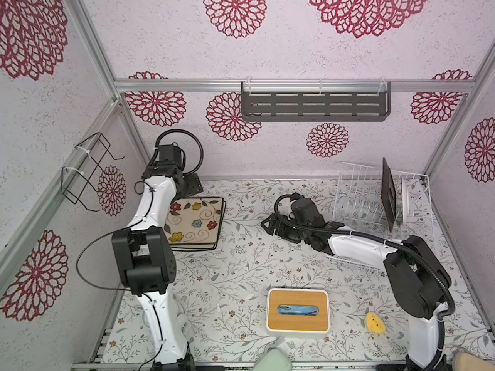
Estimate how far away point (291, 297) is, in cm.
84.7
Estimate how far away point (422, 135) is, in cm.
113.2
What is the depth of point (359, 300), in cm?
90.3
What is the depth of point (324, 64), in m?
0.910
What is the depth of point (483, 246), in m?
0.952
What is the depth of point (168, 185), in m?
0.675
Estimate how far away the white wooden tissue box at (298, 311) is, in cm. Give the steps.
Physical span ≈ 12.5 cm
Endpoints: (298, 288), (298, 334)
Span in pixels = 334 - 288 = 46 px
Focal length ≈ 290 px
Depth = focal length · physical span / span in pixels = 290 · 12.5 / 46 = 78.8 cm
